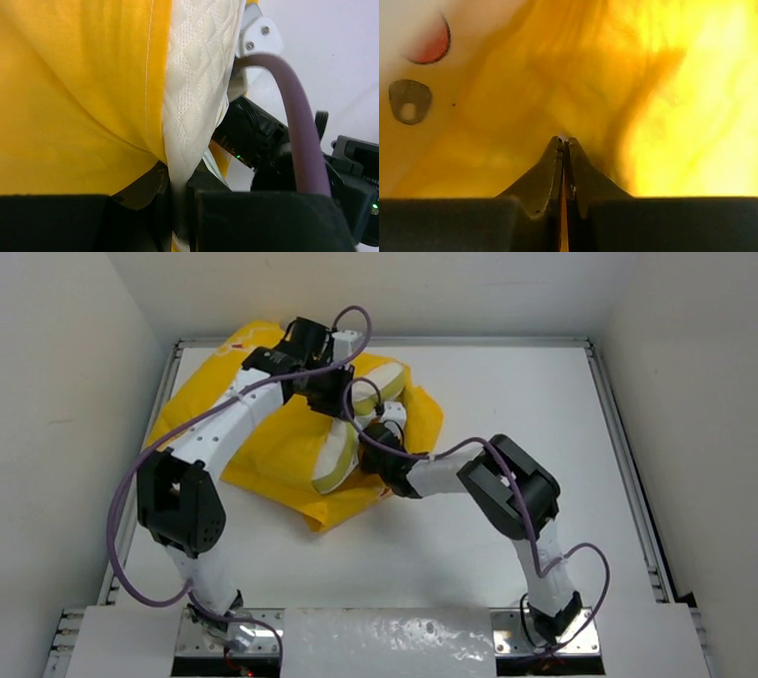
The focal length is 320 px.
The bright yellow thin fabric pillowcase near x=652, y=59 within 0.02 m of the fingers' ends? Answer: nope
